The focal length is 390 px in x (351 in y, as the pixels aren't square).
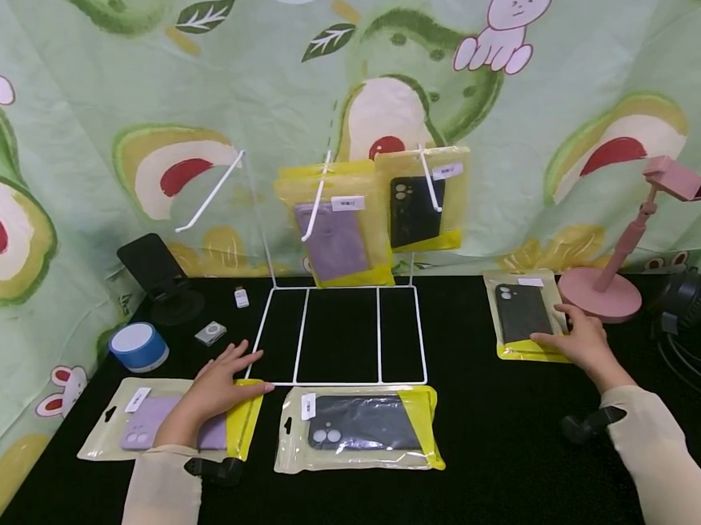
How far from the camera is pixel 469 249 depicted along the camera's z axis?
0.61m

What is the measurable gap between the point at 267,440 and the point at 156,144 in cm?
43.5

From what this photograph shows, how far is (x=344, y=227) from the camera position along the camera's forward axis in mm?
496

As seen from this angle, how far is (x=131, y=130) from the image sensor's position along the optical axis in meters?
0.50

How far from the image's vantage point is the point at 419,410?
0.50 m

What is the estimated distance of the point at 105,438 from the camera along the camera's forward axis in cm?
51.0

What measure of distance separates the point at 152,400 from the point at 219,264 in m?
0.27

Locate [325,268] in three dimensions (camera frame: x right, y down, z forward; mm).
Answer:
(-35, 9, 553)

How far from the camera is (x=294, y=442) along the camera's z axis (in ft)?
1.58

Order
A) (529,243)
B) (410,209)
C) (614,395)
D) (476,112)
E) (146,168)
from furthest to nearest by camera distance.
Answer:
1. (410,209)
2. (529,243)
3. (146,168)
4. (476,112)
5. (614,395)

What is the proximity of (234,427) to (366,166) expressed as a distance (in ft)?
1.30

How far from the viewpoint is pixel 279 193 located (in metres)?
0.48

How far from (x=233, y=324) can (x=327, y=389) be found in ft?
0.70

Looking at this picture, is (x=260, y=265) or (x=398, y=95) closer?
(x=398, y=95)

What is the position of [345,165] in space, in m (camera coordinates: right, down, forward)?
(-0.006, -0.129, 0.474)

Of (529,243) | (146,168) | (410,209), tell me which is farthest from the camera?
(410,209)

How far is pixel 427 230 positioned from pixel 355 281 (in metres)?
0.26

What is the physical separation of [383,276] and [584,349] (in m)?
0.28

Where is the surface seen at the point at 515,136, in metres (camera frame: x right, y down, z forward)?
(0.213, -0.181, 0.500)

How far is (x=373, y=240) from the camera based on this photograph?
508 millimetres

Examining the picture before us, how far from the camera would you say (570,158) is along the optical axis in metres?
0.50

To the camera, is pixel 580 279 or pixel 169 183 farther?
pixel 580 279

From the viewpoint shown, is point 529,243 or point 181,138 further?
point 529,243
